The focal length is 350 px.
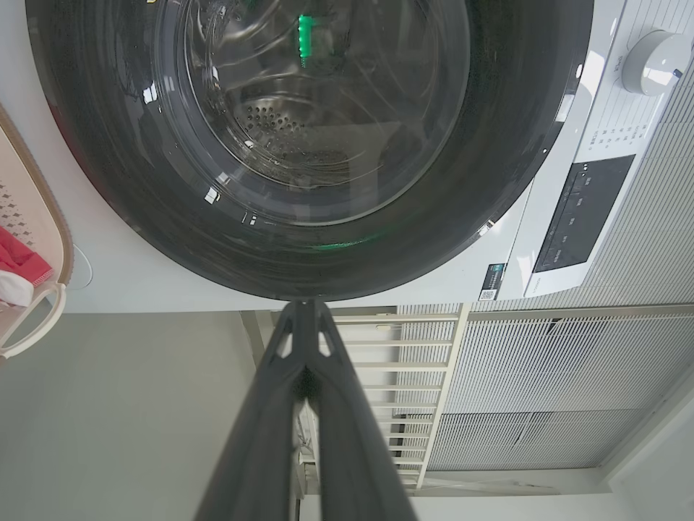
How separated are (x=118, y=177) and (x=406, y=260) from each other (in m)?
0.35

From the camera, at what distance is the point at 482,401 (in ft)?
7.15

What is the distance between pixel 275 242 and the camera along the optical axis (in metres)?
0.46

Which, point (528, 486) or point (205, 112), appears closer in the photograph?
point (205, 112)

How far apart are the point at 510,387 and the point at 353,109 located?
7.036 feet

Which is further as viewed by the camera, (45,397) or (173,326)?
(173,326)

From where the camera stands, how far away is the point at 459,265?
18.38 inches

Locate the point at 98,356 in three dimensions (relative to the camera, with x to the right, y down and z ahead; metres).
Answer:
(-0.514, 0.199, 0.662)

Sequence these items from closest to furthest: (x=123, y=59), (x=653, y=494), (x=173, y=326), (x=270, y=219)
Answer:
(x=123, y=59) → (x=270, y=219) → (x=173, y=326) → (x=653, y=494)

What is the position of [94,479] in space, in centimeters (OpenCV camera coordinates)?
(-51.9, 45.3, 63.4)

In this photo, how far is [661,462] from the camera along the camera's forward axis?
2.20m

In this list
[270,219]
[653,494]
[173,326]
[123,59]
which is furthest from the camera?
[653,494]

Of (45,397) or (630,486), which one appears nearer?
(45,397)

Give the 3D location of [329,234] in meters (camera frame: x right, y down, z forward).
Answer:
(-0.023, -0.034, 0.466)

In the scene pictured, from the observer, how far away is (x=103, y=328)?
682 mm

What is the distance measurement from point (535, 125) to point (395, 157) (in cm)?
14.3

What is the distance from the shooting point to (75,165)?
1.266 feet

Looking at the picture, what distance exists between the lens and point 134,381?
0.79 meters

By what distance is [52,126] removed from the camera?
0.37m

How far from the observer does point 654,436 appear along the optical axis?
7.204ft

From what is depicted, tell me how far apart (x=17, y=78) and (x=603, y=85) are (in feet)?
2.02

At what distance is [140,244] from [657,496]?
10.338 ft

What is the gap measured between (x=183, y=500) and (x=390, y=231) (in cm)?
118.4
